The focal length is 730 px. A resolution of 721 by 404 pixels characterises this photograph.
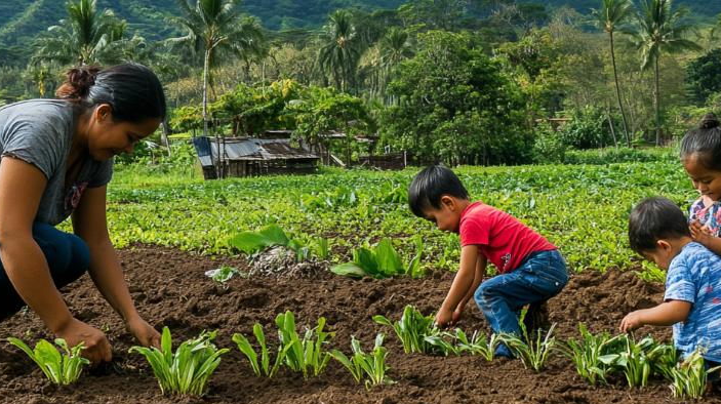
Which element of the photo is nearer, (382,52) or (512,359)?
(512,359)

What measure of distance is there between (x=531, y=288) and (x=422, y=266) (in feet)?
5.67

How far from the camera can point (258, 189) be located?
50.2 ft

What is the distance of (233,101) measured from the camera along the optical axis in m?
29.1

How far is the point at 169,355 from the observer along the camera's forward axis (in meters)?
2.60

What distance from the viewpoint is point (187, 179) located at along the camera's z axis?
25.5m

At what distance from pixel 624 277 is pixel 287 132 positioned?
2687 centimetres

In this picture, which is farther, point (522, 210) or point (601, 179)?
point (601, 179)

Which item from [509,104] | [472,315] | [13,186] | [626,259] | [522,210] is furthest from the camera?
[509,104]

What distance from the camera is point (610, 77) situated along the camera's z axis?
49.7 m

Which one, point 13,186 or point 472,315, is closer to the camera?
point 13,186

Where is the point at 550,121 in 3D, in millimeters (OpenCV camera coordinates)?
(11323, -4815, 43371)

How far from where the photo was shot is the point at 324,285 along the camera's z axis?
4.58 meters

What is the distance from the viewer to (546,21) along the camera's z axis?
67838 mm

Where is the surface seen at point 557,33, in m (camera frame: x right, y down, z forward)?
(14.35, -12.30, 52.62)

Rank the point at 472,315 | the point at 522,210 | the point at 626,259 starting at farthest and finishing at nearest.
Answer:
1. the point at 522,210
2. the point at 626,259
3. the point at 472,315

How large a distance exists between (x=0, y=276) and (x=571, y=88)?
50072 mm

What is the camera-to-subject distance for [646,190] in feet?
36.6

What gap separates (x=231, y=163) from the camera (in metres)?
25.8

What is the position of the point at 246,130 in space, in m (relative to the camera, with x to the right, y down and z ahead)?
(-4.72, -2.97, 30.24)

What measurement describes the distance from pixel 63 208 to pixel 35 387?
0.74 meters

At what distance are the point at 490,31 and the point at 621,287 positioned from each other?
189ft

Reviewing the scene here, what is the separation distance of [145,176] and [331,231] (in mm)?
21951
